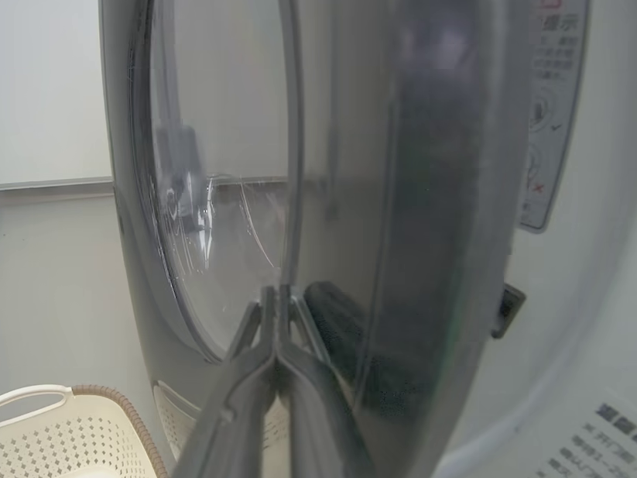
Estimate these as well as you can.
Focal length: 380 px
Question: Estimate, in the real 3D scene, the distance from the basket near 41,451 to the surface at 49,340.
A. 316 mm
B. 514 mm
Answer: A

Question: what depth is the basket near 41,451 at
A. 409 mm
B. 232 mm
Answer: A

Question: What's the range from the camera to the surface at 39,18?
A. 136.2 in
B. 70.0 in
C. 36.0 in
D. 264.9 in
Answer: C

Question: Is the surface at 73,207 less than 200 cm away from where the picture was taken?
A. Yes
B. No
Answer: A

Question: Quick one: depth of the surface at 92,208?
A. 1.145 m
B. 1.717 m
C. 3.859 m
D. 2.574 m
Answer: A

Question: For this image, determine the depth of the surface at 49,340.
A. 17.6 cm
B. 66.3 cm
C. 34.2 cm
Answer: B

